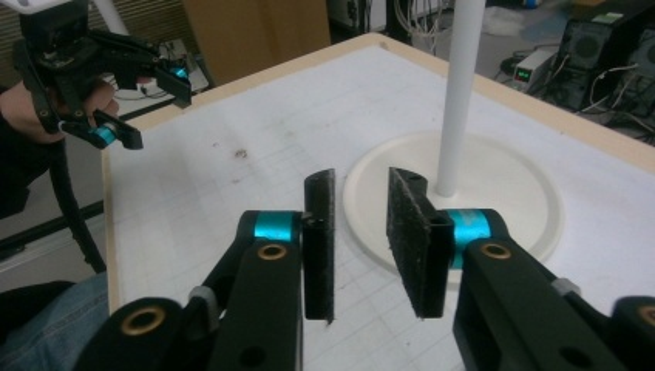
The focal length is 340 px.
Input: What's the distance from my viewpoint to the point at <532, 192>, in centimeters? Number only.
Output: 32.0
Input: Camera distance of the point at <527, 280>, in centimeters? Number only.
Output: 5.7
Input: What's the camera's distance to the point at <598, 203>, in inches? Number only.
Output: 12.3
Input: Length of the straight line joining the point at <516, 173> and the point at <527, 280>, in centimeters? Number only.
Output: 32.6
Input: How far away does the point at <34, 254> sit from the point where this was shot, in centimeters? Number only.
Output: 128.1
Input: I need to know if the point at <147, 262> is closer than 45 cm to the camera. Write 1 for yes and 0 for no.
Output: 1
